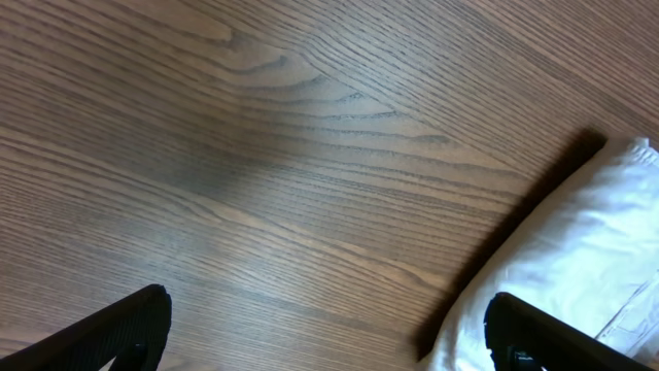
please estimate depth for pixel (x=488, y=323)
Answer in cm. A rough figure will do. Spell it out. nine centimetres
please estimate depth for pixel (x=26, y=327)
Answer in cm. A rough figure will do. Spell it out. twenty-seven centimetres
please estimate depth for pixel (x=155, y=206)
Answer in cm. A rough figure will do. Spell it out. twenty-six centimetres
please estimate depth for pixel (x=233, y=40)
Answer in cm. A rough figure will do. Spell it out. twenty-three centimetres
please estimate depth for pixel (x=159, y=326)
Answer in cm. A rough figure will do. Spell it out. nine centimetres
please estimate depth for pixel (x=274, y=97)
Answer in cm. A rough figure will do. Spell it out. twenty-five centimetres
